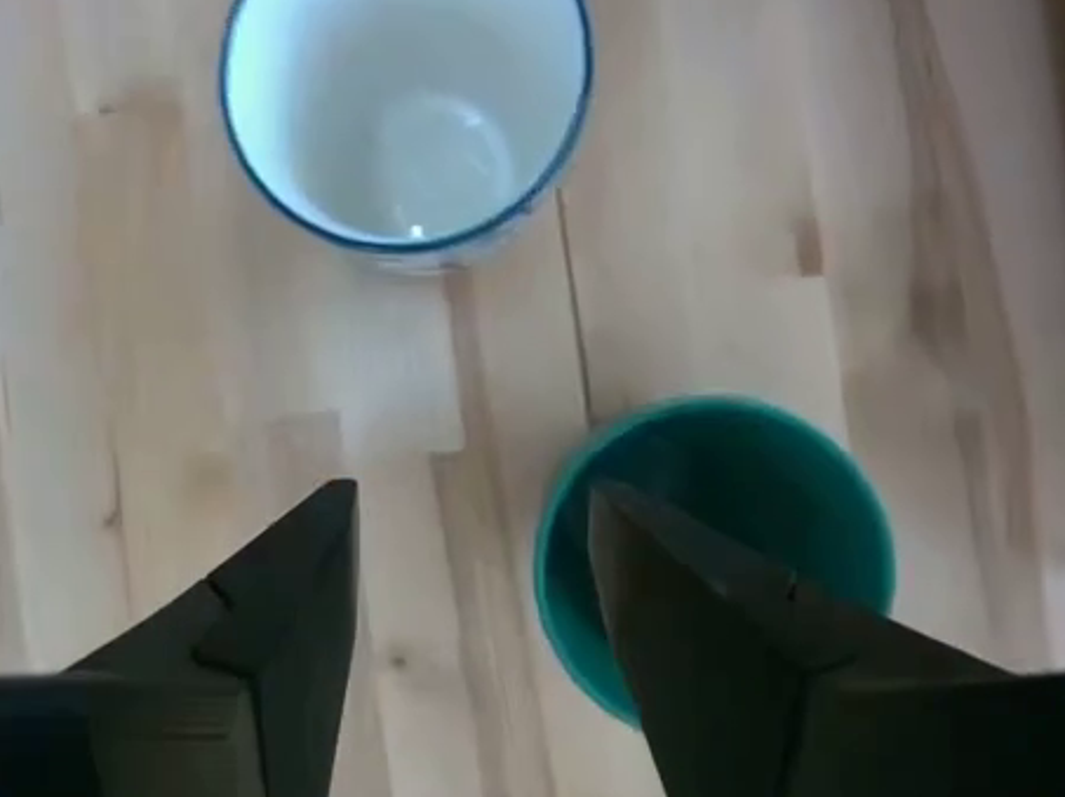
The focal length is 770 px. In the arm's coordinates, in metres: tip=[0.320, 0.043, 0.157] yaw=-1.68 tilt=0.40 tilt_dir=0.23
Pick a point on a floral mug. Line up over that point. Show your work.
Floral mug: pixel (405, 104)
Where the gripper would land: (516, 444)
Gap right in the picture ~ -0.039 m
Gap up in the picture ~ 0.121 m
Picture right, in the arm's axes = (cos(yaw), sin(yaw)) = (cos(-1.68), sin(-1.68)) = (-0.109, -0.994)
Picture up, in the arm's axes = (-sin(yaw), cos(yaw)) = (0.994, -0.109)
Move = gap right * picture right + gap up * picture up = -0.039 * (-0.109, -0.994) + 0.121 * (0.994, -0.109) = (0.125, 0.026) m
Goal = tip + move = (0.320, 0.043) + (0.125, 0.026) = (0.445, 0.069) m
Length of the move = sqrt(0.125**2 + 0.026**2) = 0.128 m
Lined up already (within 0.02 m)? 0.128 >= 0.02, so no
